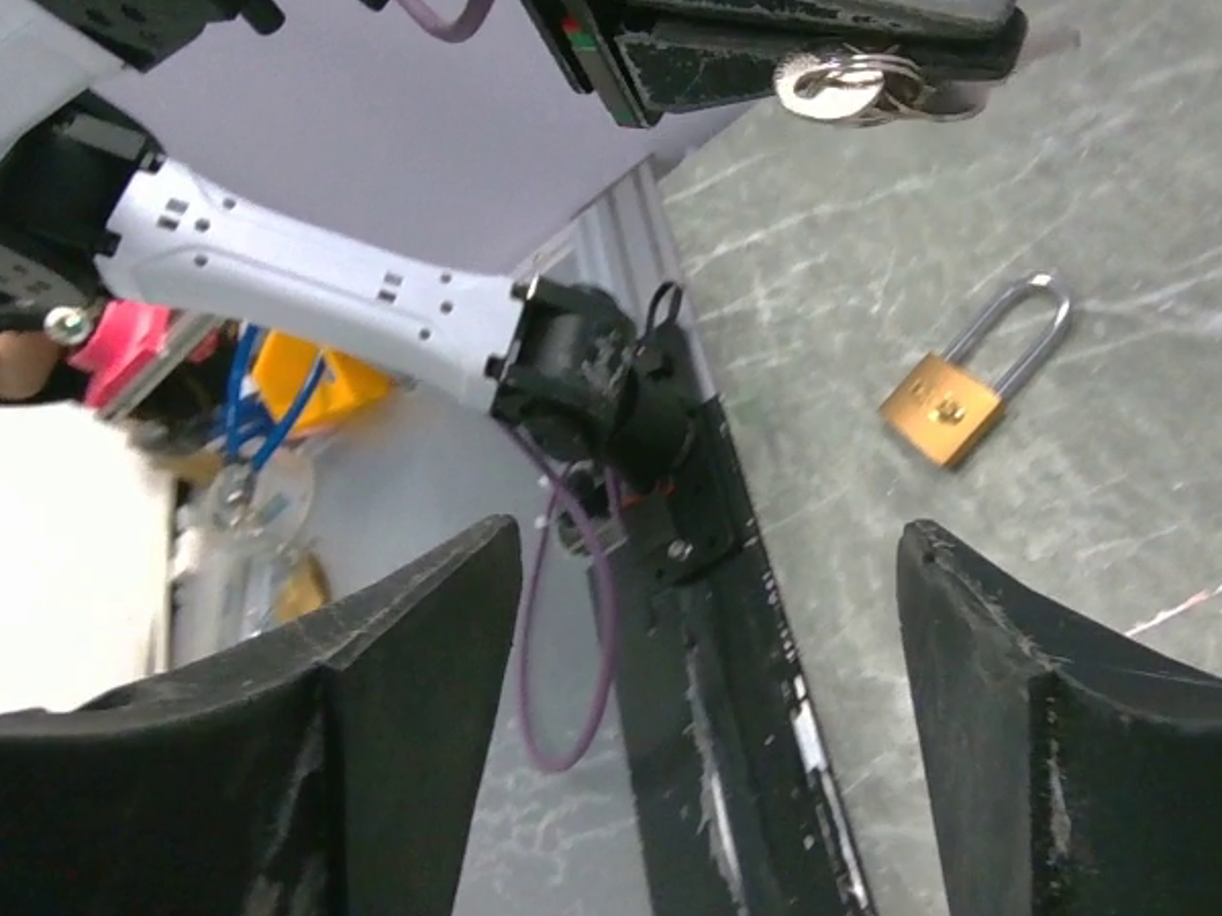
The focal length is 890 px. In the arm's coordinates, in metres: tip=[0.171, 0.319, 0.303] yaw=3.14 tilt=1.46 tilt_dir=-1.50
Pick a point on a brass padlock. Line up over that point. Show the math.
Brass padlock: at (941, 409)
Spot straight below the gripper: (1144, 798)
Gap right in the image ~ -0.053 m
Gap up in the image ~ 0.197 m
Image right, in the arm's axes = (cos(yaw), sin(yaw)) = (cos(3.14), sin(3.14)) = (-1.000, 0.002)
Image up, in the arm's axes = (-sin(yaw), cos(yaw)) = (-0.002, -1.000)
Move = gap right * image right + gap up * image up = -0.053 * (-1.000, 0.002) + 0.197 * (-0.002, -1.000) = (0.053, -0.197) m
Goal = tip + move = (0.171, 0.319) + (0.053, -0.197) = (0.224, 0.122) m
Length of the move = sqrt(0.053**2 + (-0.197)**2) = 0.204 m
Lined up before moving (within 0.02 m)? 0.204 >= 0.02, so no
